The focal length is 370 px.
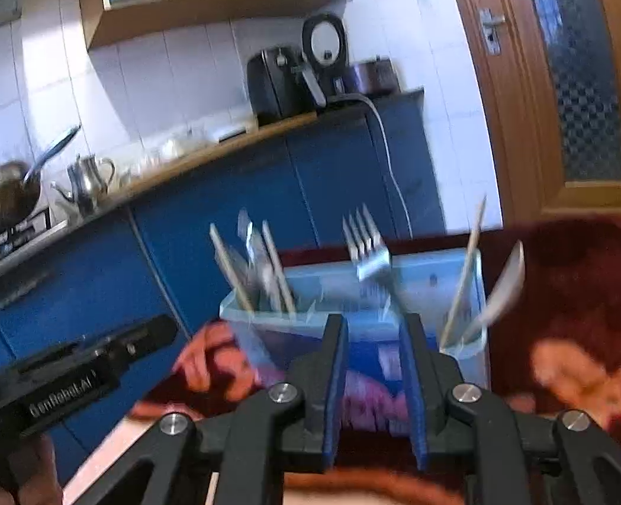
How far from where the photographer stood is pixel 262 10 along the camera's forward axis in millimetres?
1285

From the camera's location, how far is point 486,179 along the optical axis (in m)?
1.381

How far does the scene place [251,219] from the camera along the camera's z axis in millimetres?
904

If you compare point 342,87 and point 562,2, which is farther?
point 342,87

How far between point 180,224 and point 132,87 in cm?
69.7

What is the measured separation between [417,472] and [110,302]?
676mm

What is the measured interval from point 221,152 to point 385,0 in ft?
3.553

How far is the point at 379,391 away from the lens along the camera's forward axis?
0.215m

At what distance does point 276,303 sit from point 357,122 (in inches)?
38.84

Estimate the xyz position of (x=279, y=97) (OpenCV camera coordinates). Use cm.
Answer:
(-12.0, -52.2, 115.8)

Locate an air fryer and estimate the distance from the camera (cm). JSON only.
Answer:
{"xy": [275, 85], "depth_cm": 114.5}

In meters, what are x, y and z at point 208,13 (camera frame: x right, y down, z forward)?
(-0.421, -0.874, 1.115)

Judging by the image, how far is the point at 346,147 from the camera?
112.5 centimetres

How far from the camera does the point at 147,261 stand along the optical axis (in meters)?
0.728

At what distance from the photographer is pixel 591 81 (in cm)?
87.8

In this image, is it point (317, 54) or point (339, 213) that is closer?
point (339, 213)

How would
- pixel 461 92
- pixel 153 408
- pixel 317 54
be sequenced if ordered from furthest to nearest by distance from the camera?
pixel 317 54 → pixel 461 92 → pixel 153 408

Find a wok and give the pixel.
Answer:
[3, 192]

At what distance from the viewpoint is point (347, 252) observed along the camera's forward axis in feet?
1.838
